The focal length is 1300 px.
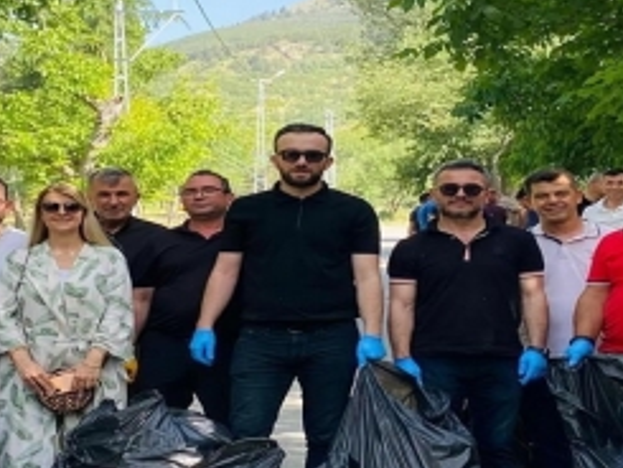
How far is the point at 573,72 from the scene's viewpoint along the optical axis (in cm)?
781

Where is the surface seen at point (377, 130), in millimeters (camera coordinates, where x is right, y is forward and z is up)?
(1780, 35846, 2798)

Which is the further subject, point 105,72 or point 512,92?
point 105,72

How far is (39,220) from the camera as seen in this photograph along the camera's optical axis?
491 centimetres

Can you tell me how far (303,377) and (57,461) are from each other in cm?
102

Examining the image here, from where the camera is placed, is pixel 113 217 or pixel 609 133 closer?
pixel 113 217

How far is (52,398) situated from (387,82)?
31440 millimetres

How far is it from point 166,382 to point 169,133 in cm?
2342

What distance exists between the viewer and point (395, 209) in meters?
72.8

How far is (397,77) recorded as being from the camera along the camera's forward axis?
3568 cm

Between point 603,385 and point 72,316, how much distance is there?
192 cm

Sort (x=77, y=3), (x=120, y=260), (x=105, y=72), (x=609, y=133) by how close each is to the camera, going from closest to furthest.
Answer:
1. (x=120, y=260)
2. (x=609, y=133)
3. (x=77, y=3)
4. (x=105, y=72)

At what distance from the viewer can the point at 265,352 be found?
194 inches

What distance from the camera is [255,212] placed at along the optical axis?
16.4 ft

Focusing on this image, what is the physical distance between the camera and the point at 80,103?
25.2 m

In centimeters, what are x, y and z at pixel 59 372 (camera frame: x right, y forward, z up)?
(-92, 472, -51)

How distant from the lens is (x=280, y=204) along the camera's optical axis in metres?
4.99

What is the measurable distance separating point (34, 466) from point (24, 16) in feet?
30.2

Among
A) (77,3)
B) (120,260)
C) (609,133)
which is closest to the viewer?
(120,260)

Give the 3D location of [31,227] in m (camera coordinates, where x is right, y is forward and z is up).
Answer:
(-1.07, 4.94, 0.02)

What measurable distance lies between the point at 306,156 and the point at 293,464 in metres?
2.52

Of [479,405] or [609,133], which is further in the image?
[609,133]

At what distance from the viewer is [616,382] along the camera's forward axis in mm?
4634
